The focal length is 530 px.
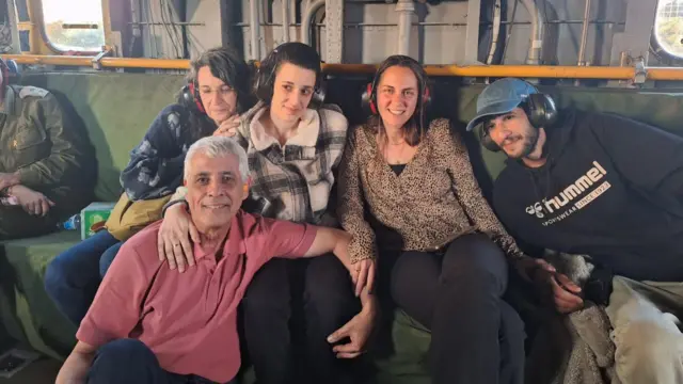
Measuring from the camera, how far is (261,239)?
5.60 feet

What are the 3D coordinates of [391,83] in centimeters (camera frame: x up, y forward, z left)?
(39, 188, -18)

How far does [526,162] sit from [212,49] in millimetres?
1309

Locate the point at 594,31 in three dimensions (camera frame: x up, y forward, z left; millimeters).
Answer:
(853, 2789, -1346)

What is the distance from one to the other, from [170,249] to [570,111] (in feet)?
4.80

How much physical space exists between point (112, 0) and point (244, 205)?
6.53 ft

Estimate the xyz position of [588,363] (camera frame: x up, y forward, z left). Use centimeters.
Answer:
(-53, 161, -76)

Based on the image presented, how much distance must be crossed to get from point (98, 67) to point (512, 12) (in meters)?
2.34

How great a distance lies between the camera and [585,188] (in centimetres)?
185

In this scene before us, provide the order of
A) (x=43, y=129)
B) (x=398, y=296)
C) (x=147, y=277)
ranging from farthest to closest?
(x=43, y=129)
(x=398, y=296)
(x=147, y=277)

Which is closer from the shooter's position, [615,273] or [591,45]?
[615,273]

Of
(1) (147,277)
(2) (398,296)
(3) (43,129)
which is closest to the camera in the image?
(1) (147,277)

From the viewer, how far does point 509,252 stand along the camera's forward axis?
6.14 ft

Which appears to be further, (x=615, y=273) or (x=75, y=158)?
(x=75, y=158)

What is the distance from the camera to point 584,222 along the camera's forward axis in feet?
6.18

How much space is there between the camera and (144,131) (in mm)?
2514

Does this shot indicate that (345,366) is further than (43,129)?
No

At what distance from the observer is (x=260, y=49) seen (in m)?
3.17

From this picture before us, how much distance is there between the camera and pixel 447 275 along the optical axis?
1.64 meters

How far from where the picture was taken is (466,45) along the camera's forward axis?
2889 mm

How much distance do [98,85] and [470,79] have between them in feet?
6.17

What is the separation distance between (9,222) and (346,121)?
1.55m

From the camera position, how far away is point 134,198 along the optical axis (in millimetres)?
2035
